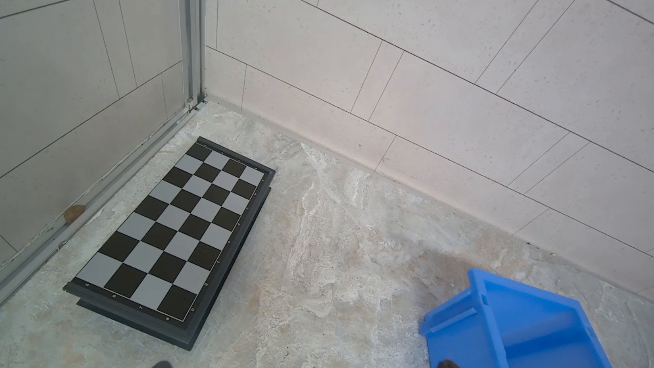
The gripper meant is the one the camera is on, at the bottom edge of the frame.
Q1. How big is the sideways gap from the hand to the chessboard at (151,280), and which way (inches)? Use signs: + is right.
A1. -6

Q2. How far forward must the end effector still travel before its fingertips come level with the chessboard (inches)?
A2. 6

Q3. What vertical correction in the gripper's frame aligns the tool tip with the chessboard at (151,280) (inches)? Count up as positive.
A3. -4

